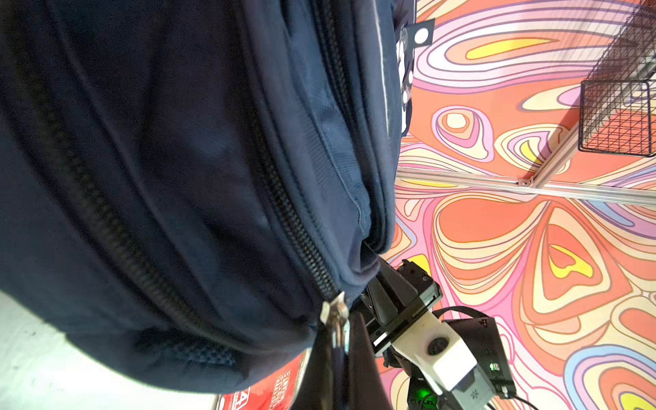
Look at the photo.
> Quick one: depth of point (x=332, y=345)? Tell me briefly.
Point (x=332, y=345) is at a depth of 7.3 centimeters.
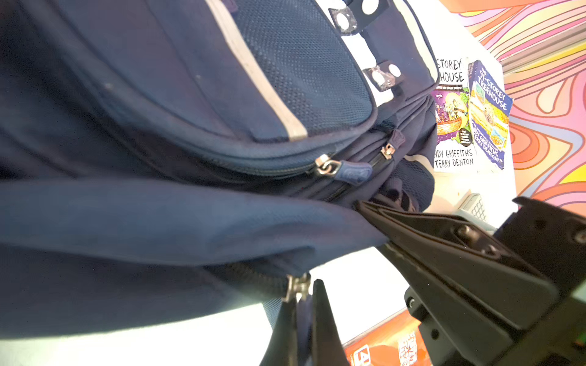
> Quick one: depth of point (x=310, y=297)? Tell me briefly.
Point (x=310, y=297) is at a depth of 8.2 centimeters.
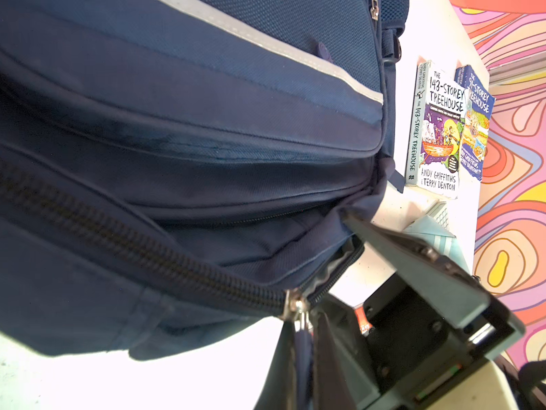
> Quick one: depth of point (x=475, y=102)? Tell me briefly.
Point (x=475, y=102) is at a depth of 46.5 centimeters.
